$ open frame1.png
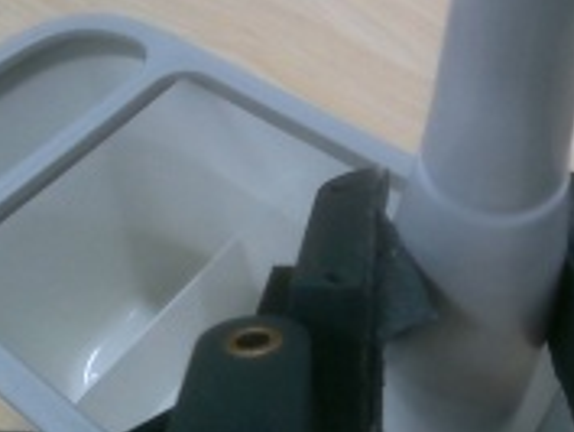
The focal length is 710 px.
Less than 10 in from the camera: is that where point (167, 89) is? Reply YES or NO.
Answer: YES
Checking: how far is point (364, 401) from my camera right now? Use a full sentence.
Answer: The estimated depth of point (364, 401) from the camera is 2.9 in.
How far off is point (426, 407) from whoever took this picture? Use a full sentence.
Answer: Along the camera's viewing axis, point (426, 407) is 3.6 in out.
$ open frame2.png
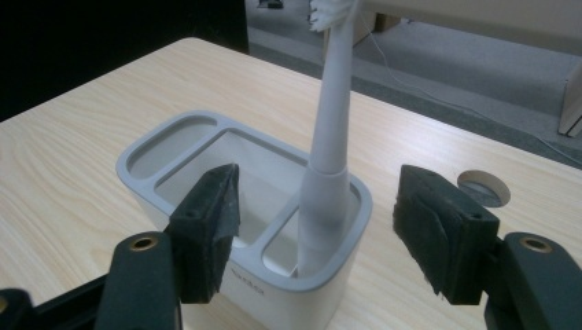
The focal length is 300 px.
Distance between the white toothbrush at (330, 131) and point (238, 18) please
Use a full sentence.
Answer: The vector from the white toothbrush at (330, 131) to point (238, 18) has a length of 52.1 in.
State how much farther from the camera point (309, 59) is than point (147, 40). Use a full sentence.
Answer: Point (309, 59) is more remote from the camera than point (147, 40) by 28.1 in.
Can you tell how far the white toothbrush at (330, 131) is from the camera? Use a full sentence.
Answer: Along the camera's viewing axis, the white toothbrush at (330, 131) is 4.3 in out.
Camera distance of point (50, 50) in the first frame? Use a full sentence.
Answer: Seen from the camera, point (50, 50) in the first frame lies at a depth of 6.9 in.
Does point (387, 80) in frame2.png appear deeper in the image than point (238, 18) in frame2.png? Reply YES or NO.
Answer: YES
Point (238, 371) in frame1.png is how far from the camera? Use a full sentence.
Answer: The distance from the camera to point (238, 371) in frame1.png is 2.6 in.
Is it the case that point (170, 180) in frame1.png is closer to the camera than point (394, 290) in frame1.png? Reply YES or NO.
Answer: NO
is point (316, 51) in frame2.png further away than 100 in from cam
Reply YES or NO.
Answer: NO
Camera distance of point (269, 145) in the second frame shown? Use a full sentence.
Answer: The image puts point (269, 145) in the second frame shown at a depth of 7.6 in.
